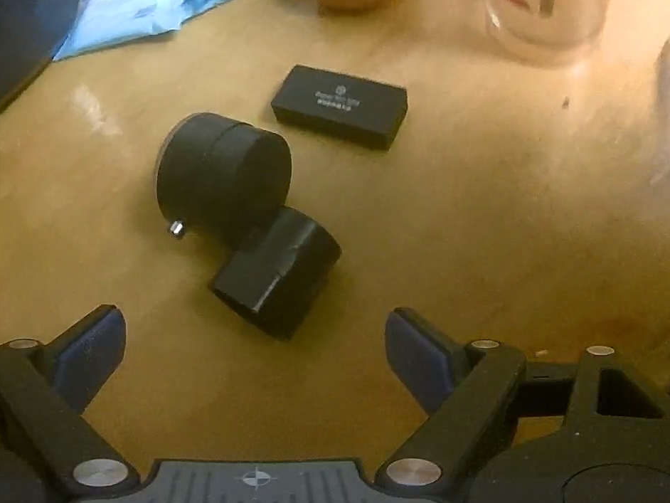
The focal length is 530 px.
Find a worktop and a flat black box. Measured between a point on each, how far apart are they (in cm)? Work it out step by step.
Worktop: pixel (439, 218), depth ≈ 23.4 cm
Flat black box: pixel (338, 108), depth ≈ 26.5 cm
Gap across the image ≈ 6.9 cm
Depth gap = 26.5 - 23.4 = 3.1 cm
Straight-line distance = √(gap across the image² + depth gap²) = √(6.9² + 3.1²) = 7.6 cm
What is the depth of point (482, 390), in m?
0.082
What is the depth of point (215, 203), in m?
0.216
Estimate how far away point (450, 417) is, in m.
0.074
